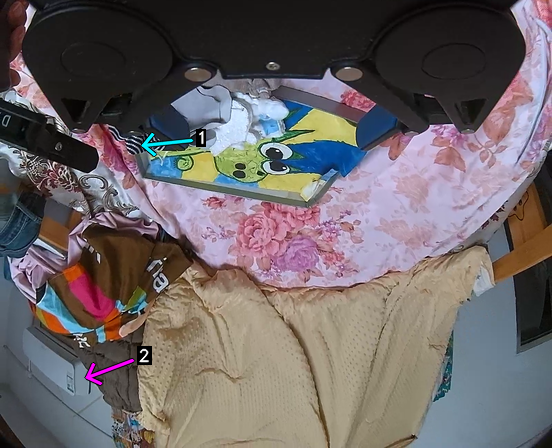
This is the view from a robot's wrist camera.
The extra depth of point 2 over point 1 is 788 mm.
